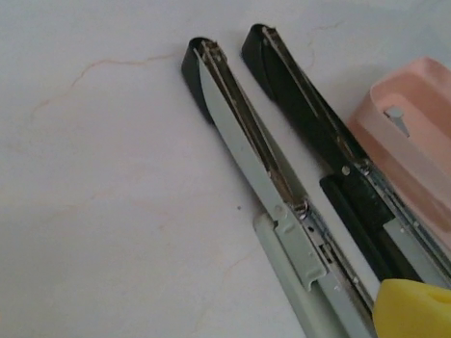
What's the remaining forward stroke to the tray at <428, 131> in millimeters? 260
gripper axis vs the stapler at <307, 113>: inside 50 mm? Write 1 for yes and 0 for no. 0
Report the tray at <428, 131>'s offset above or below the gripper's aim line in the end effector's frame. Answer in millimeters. down by 57
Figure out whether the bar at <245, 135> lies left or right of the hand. right
